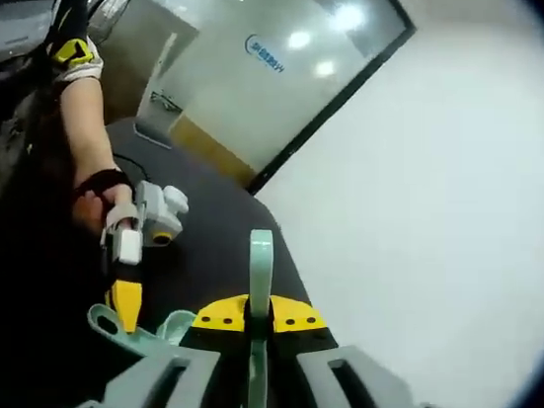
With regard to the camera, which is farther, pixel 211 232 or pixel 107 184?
pixel 211 232

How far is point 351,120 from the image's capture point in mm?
858

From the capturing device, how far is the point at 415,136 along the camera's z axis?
553 mm

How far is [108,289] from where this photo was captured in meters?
0.15

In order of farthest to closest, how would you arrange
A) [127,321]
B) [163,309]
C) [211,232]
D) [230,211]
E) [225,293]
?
[230,211] → [211,232] → [225,293] → [163,309] → [127,321]

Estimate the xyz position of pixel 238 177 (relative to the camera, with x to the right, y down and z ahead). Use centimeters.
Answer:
(-18.6, -14.8, 114.5)

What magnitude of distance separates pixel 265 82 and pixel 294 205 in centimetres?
61.0

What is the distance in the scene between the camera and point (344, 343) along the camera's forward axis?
0.41 meters

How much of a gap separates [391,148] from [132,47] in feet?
3.99

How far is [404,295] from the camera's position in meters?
0.37

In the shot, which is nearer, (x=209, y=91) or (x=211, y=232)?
(x=211, y=232)

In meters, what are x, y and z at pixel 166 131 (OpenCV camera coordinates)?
(-0.535, -0.367, 0.919)

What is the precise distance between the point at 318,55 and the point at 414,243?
3.156 feet

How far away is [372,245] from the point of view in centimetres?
50.9

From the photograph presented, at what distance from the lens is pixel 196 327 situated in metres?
0.07

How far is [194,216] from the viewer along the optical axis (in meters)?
0.44

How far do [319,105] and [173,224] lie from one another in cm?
102.1

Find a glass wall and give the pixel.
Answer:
(264, 71)
